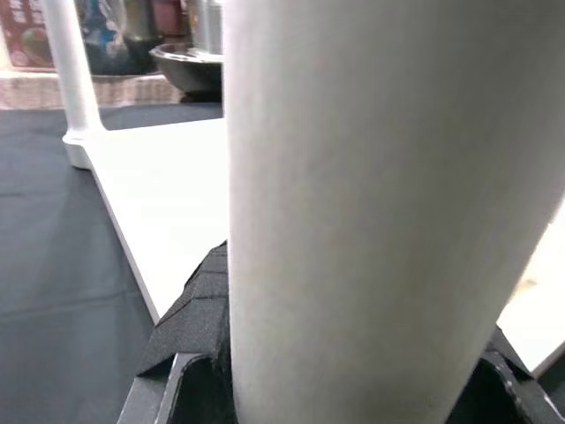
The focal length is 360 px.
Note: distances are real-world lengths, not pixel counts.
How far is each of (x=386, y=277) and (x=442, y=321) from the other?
0.012m

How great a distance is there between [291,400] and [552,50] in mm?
60

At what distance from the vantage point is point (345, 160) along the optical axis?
0.148 feet

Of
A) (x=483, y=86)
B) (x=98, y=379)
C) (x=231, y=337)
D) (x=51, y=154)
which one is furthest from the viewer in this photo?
(x=51, y=154)

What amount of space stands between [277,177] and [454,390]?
1.89 inches

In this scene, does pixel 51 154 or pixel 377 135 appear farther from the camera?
pixel 51 154

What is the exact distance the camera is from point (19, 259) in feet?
0.925

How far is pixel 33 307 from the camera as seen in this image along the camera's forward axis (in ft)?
0.794

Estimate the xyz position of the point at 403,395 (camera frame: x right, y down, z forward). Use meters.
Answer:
(0.020, 0.031, 0.058)

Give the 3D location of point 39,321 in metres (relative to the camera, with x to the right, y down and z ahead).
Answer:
(-0.158, 0.074, 0.233)

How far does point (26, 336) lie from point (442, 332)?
0.257m

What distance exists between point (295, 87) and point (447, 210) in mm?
25

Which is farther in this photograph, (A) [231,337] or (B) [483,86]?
(A) [231,337]

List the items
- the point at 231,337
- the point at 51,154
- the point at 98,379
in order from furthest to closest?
the point at 51,154
the point at 98,379
the point at 231,337

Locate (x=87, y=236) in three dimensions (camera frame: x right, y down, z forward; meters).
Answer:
(-0.171, 0.024, 0.315)

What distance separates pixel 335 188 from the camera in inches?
1.84

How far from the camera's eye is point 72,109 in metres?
0.434

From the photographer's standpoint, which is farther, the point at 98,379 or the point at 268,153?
the point at 98,379

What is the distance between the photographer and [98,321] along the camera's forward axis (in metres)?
0.237

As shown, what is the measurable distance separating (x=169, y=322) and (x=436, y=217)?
0.050 m

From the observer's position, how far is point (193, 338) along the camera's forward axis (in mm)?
62

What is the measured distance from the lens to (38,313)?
0.239m

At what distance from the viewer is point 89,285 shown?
264mm
